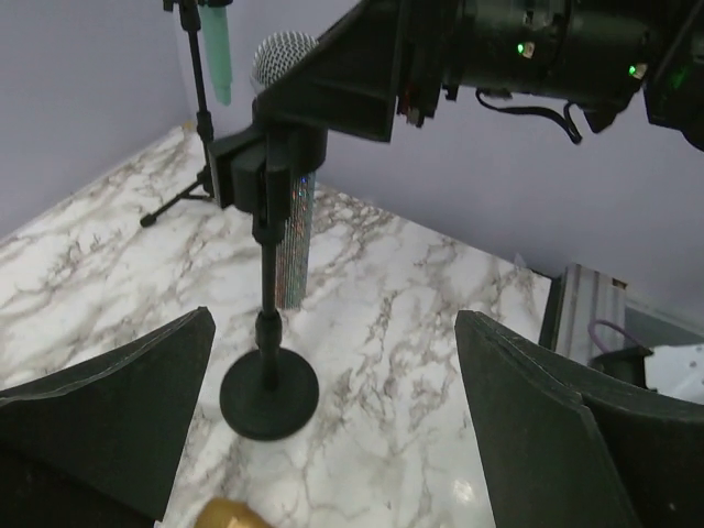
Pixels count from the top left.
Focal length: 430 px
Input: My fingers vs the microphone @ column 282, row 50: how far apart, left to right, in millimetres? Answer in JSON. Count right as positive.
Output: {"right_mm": -35}
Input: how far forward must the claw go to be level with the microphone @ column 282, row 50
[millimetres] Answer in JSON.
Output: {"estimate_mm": 173}
